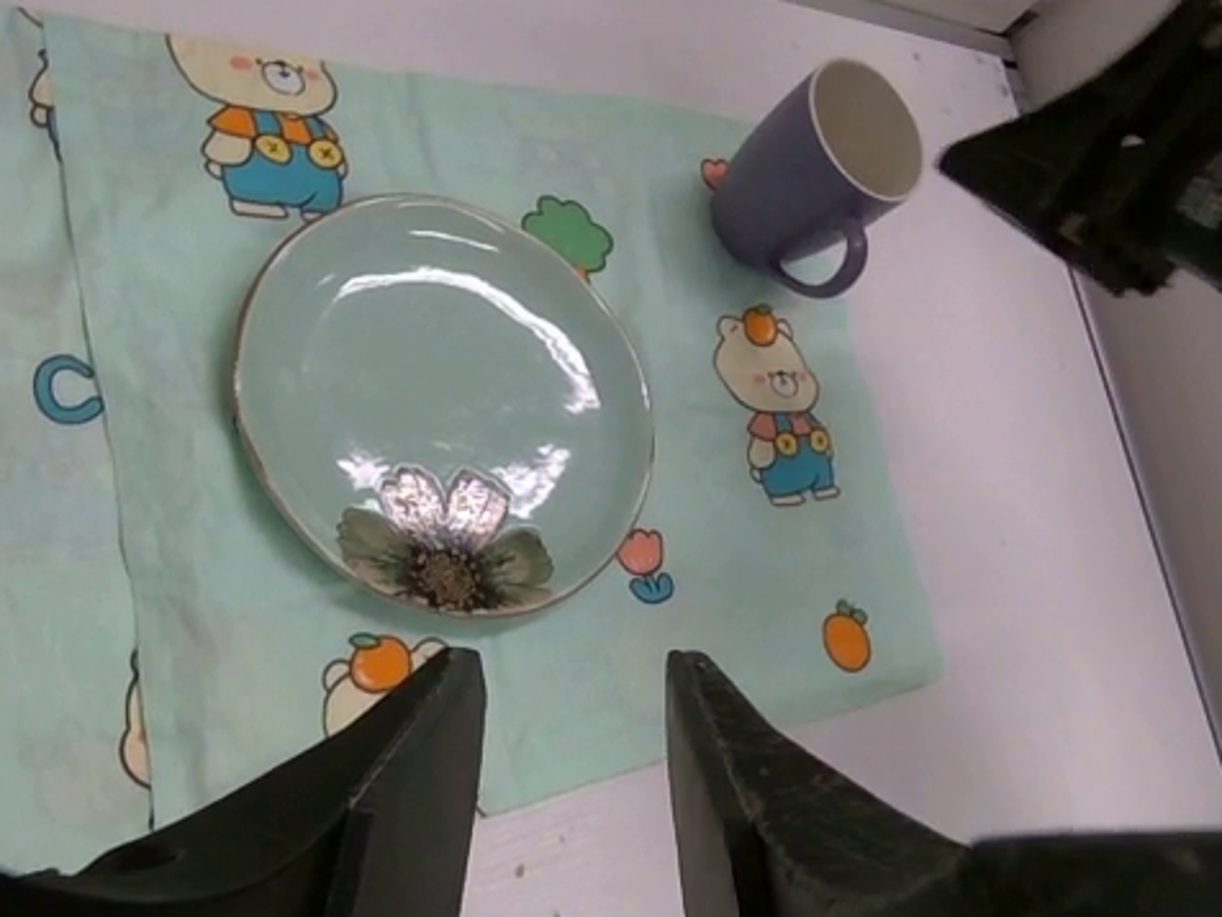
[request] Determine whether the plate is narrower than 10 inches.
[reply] Yes.
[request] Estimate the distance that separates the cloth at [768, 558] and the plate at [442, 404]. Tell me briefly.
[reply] ~7.7 inches
